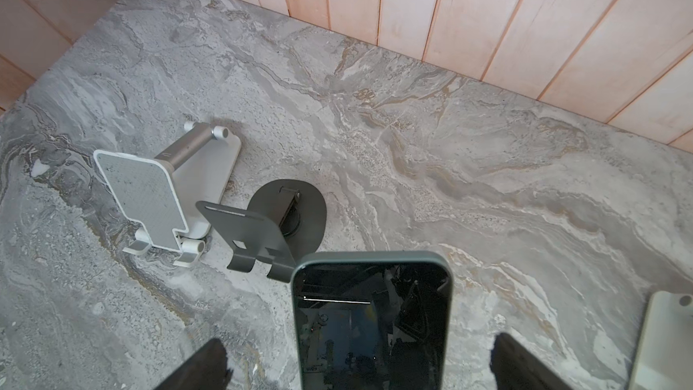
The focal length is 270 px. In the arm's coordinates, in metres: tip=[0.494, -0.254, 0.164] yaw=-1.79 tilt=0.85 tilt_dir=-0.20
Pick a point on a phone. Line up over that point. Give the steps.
Phone: at (372, 300)
Going straight down, the gripper lands at: (357, 344)
Offset right in the picture ≈ 0.007 m
Offset up in the picture ≈ 0.017 m
Picture right, in the arm's axes = (cos(yaw), sin(yaw)) = (cos(-1.79), sin(-1.79)) = (-0.217, -0.976)
Picture up, in the arm's axes = (-sin(yaw), cos(yaw)) = (0.976, -0.217)
Move = offset right × picture right + offset up × picture up = 0.007 × (-0.217, -0.976) + 0.017 × (0.976, -0.217) = (0.015, -0.011) m
Target = tip + move = (0.494, -0.254) + (0.015, -0.011) = (0.509, -0.265) m
Length of the move = √(0.015² + (-0.011)²) = 0.019 m
Lined up to begin with (within 0.02 m)? 0.019 < 0.02, so yes
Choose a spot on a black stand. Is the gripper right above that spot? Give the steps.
Black stand: at (274, 232)
Going straight down, the gripper lands at: (357, 344)
Offset right in the picture ≈ -0.058 m
Offset up in the picture ≈ 0.062 m
Picture right, in the arm's axes = (cos(yaw), sin(yaw)) = (cos(-1.79), sin(-1.79)) = (-0.217, -0.976)
Picture up, in the arm's axes = (-sin(yaw), cos(yaw)) = (0.976, -0.217)
Move = offset right × picture right + offset up × picture up = -0.058 × (-0.217, -0.976) + 0.062 × (0.976, -0.217) = (0.073, 0.043) m
Target = tip + move = (0.494, -0.254) + (0.073, 0.043) = (0.567, -0.211) m
Length of the move = √(0.073² + 0.043²) = 0.085 m
Lined up (within 0.02 m)? 0.085 ≥ 0.02, so no
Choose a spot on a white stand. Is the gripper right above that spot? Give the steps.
White stand: at (156, 186)
Going straight down, the gripper lands at: (357, 344)
Offset right in the picture ≈ -0.161 m
Offset up in the picture ≈ 0.102 m
Picture right, in the arm's axes = (cos(yaw), sin(yaw)) = (cos(-1.79), sin(-1.79)) = (-0.217, -0.976)
Picture up, in the arm's axes = (-sin(yaw), cos(yaw)) = (0.976, -0.217)
Move = offset right × picture right + offset up × picture up = -0.161 × (-0.217, -0.976) + 0.102 × (0.976, -0.217) = (0.134, 0.135) m
Target = tip + move = (0.494, -0.254) + (0.134, 0.135) = (0.628, -0.119) m
Length of the move = √(0.134² + 0.135²) = 0.190 m
Lined up (within 0.02 m)? 0.190 ≥ 0.02, so no
